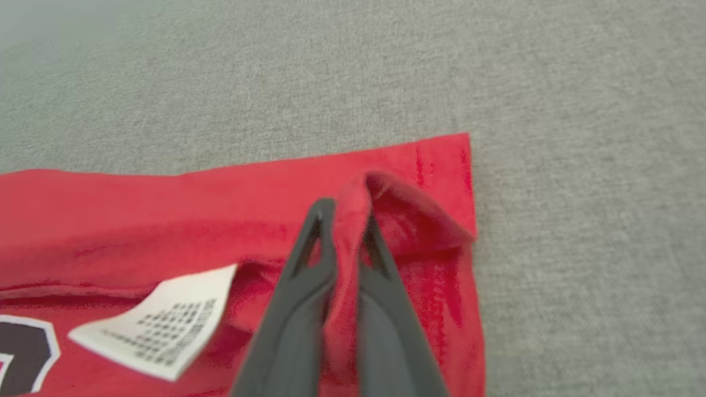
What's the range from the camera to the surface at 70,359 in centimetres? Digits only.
13.9

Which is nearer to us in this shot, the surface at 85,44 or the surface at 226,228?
surface at 226,228

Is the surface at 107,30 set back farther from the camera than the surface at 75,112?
Yep

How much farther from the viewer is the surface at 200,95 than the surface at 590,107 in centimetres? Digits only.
6.6

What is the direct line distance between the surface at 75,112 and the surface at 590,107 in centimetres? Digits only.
25.8

